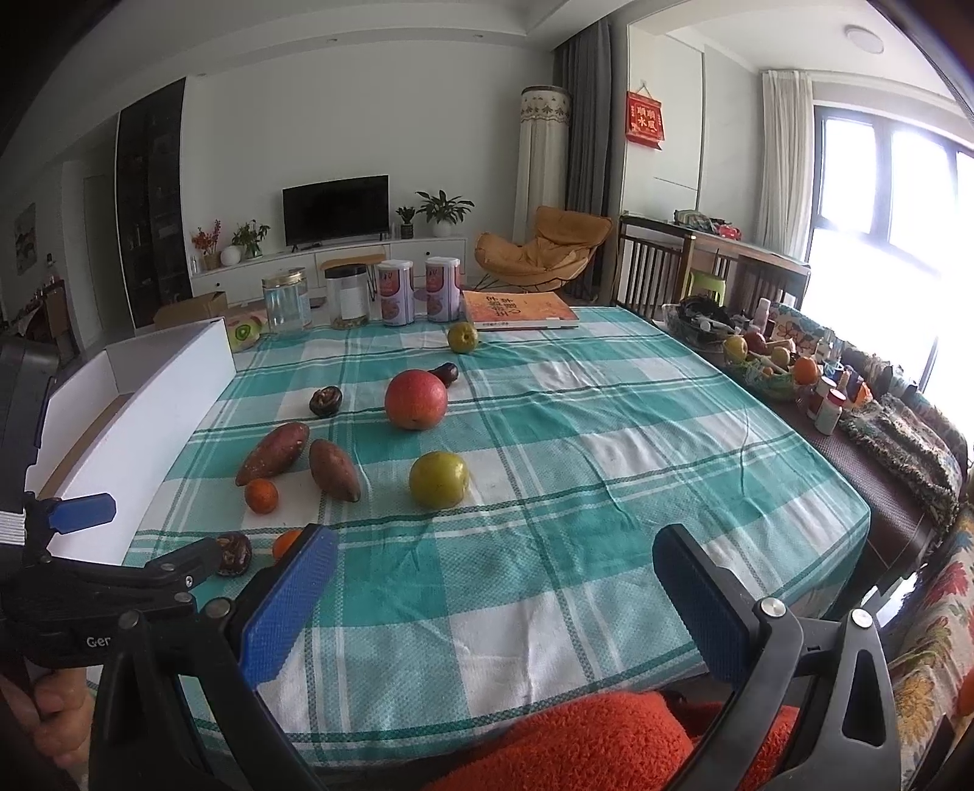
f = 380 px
Input: I need to know which of the book at (488, 308) and the yellow-green fruit at (437, 476) is farther from the camera.
(a) the book (b) the yellow-green fruit
Output: a
Input: Measure the width of the yellow-green fruit at (437, 476) from the image.
(a) 49 millimeters (b) 23 millimeters
Output: a
Input: To pick up the red apple at (414, 393), how wide is it across?
(a) 32 millimeters (b) 130 millimeters (c) 65 millimeters
Output: c
